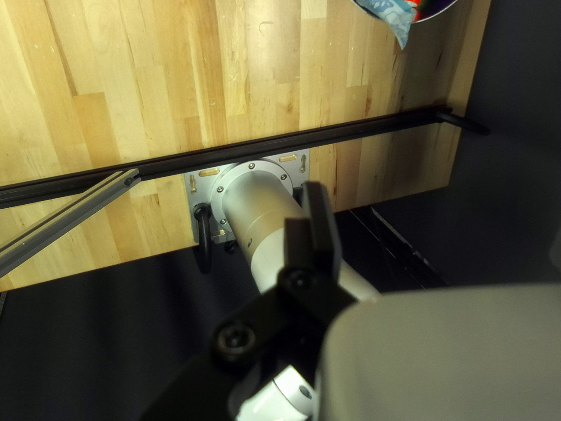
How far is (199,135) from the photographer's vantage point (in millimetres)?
544

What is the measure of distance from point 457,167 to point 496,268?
183 millimetres

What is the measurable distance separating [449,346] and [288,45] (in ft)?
1.674

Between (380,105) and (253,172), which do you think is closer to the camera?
(253,172)

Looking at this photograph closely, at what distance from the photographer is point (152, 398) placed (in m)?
0.659

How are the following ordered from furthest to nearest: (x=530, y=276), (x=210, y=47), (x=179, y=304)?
1. (x=179, y=304)
2. (x=530, y=276)
3. (x=210, y=47)

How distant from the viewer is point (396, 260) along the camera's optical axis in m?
0.908

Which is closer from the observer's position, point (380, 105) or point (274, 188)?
point (274, 188)

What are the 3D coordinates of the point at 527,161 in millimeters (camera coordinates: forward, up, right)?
(620, 73, 363)

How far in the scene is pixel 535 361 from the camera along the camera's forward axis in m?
0.066

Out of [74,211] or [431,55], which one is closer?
[74,211]

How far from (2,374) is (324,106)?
69.8 centimetres

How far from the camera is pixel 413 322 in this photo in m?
0.073

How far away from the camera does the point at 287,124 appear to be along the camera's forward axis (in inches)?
22.93

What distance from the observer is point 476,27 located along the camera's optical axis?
0.612 meters

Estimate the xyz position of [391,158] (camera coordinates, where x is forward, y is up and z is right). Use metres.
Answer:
(0.685, 0.085, 0.182)

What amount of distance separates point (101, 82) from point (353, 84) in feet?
1.093

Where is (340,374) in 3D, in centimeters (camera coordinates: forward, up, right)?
(6.8, -2.7, 1.0)

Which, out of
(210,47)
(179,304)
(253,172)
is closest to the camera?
(210,47)

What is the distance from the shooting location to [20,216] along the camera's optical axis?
509mm

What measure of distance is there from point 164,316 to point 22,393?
25.5cm

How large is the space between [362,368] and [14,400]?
0.790m

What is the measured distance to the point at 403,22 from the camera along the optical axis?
34.1 cm
